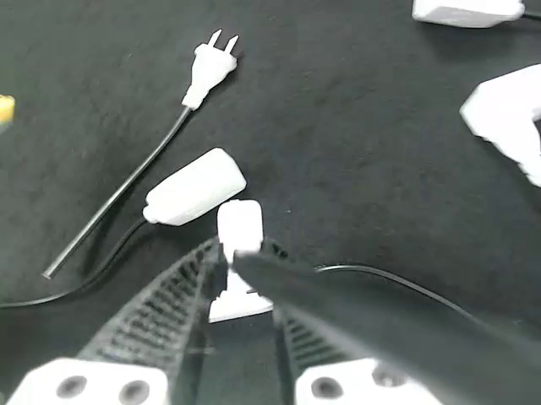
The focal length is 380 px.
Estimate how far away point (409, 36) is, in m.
0.238
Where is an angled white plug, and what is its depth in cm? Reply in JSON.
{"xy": [500, 111], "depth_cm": 20.4}
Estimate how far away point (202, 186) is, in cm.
19.7
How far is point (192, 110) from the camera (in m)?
0.239
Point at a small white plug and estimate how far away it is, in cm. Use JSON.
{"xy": [213, 63], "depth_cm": 23.8}
